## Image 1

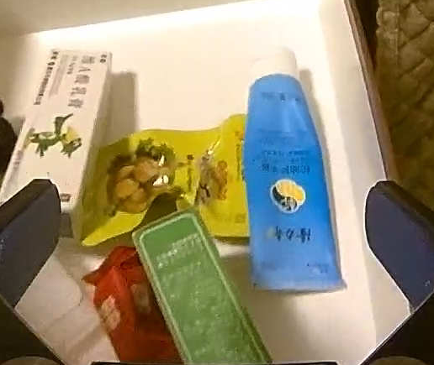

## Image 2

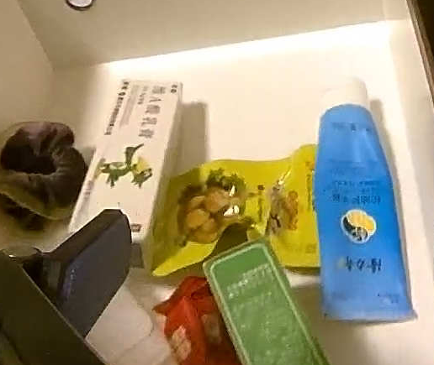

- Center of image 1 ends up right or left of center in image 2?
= right
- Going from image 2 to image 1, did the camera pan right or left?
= right
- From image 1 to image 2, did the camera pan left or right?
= left
